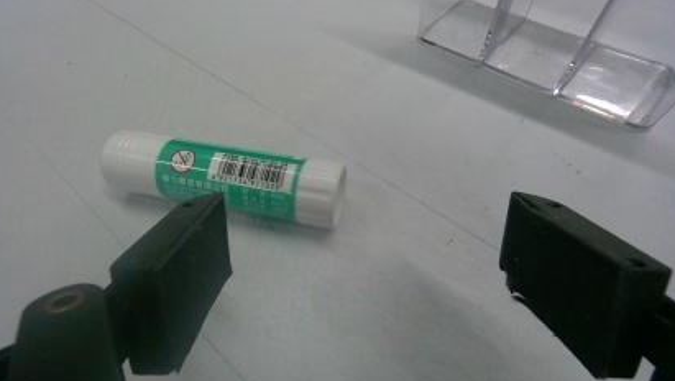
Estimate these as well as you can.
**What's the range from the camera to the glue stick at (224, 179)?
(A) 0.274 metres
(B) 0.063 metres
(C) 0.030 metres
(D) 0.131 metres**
D

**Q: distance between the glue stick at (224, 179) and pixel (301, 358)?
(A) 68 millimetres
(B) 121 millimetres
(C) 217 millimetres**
A

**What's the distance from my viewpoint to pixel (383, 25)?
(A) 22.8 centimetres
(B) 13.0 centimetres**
A

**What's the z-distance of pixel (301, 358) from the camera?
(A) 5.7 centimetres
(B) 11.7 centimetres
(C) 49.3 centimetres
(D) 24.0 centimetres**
B

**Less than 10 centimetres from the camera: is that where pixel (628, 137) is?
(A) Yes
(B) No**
B

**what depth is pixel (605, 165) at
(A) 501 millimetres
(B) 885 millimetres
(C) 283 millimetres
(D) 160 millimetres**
D

